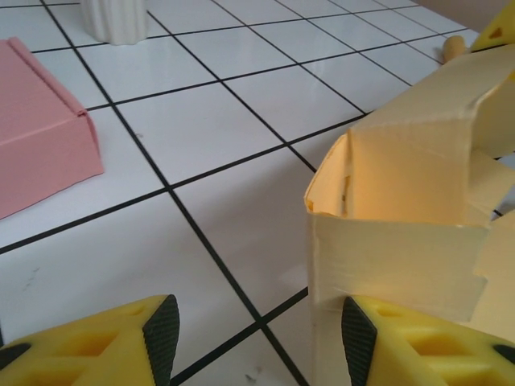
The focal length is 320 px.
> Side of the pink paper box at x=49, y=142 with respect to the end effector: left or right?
Left, as far as I can tell.
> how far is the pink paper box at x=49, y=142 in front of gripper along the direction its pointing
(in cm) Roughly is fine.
Around 9 cm forward.
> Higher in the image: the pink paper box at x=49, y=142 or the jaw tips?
The pink paper box at x=49, y=142 is higher in the image.
